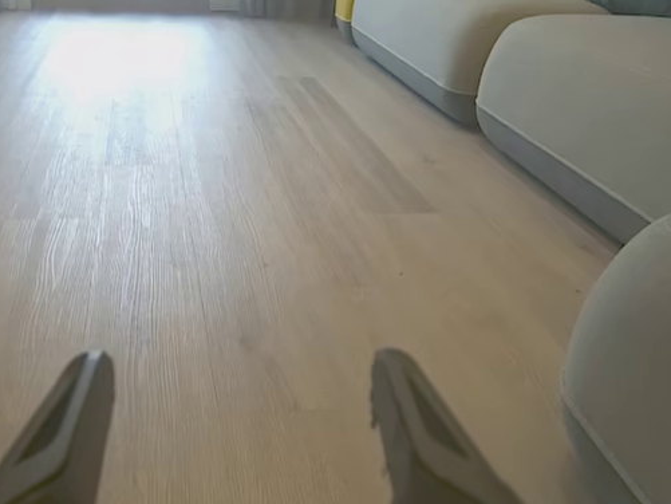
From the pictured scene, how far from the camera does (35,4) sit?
3.18 m

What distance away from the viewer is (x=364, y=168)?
162.4 cm

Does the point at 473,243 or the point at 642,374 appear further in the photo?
the point at 473,243

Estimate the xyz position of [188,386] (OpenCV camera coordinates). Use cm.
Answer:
(-19.8, 18.0, 85.5)

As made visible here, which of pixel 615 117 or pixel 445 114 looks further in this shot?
pixel 445 114

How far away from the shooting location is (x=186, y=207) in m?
1.34

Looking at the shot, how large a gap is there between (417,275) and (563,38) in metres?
0.69

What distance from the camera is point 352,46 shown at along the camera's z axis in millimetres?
2888

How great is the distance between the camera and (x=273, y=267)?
1.16 m

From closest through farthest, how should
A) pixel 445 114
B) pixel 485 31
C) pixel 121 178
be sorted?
pixel 121 178
pixel 485 31
pixel 445 114

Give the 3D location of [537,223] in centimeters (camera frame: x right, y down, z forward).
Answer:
(41.9, -5.8, 143.9)

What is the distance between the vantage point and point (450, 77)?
1.90 meters

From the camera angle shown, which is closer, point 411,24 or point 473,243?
point 473,243

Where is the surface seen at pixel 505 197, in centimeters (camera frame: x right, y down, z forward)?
(37.8, -12.0, 154.6)

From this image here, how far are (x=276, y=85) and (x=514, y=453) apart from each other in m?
1.69

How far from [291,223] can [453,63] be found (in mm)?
844

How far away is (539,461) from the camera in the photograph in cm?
81.8

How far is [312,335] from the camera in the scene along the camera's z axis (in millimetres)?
989

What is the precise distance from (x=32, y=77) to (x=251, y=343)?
163.1 centimetres

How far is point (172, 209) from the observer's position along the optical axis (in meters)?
1.33

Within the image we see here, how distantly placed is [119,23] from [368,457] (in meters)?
2.75

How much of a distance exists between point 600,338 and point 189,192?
3.103 ft

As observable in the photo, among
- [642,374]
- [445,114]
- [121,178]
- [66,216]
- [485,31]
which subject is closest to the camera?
[642,374]
